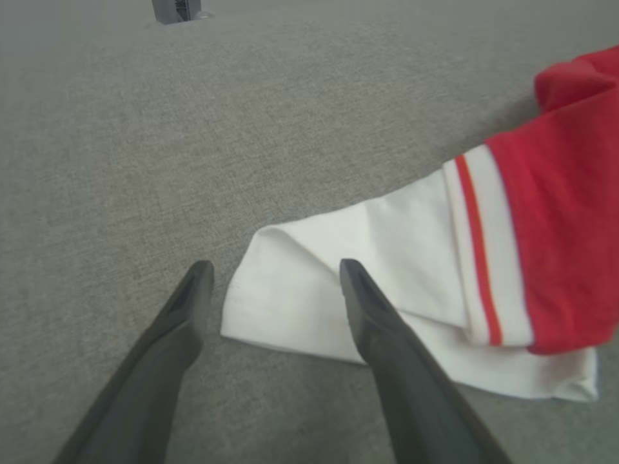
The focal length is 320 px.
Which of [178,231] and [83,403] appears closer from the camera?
[83,403]

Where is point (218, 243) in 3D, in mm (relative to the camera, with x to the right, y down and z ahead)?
(-35, 4, 121)

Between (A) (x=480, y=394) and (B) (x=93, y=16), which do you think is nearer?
(A) (x=480, y=394)

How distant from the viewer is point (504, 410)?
105 millimetres

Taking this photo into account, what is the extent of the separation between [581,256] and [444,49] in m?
0.19

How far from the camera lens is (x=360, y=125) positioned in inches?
6.64

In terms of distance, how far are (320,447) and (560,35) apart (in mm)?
360

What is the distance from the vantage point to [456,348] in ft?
0.35

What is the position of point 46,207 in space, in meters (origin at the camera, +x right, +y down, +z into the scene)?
(-0.108, -0.010, 0.120)

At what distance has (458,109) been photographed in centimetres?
18.7

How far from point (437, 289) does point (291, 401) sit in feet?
0.20

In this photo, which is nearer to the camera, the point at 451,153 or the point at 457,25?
the point at 451,153

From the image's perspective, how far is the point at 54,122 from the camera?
149 mm

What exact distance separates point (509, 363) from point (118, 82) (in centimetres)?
22.7

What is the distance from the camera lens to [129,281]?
0.11 m

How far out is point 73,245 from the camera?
0.11 metres

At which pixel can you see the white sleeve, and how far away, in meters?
(385,245), 0.120 meters

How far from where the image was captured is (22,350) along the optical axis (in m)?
0.09
